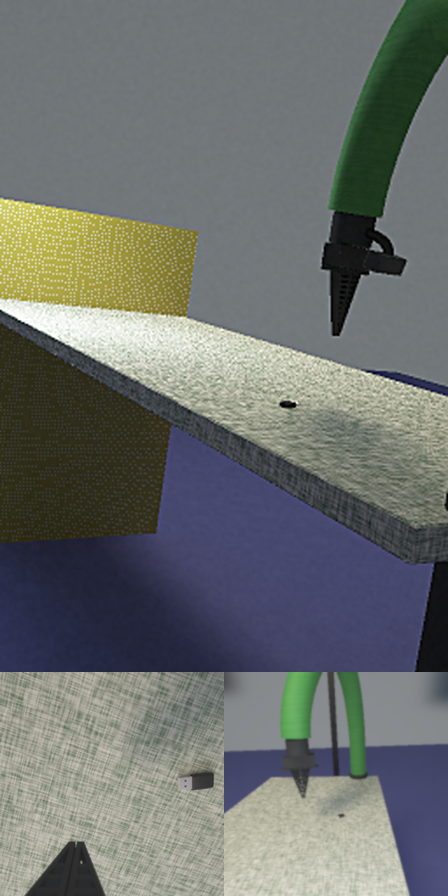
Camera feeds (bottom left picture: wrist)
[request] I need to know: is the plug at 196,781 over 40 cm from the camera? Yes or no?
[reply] No
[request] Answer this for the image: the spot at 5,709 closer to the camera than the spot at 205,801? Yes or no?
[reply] Yes
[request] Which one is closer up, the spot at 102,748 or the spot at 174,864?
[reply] The spot at 102,748
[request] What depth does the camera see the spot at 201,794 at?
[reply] 20 cm
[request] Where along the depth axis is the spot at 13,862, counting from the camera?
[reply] 20 cm
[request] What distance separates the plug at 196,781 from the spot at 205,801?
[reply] 3 cm
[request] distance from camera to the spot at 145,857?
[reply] 21 cm
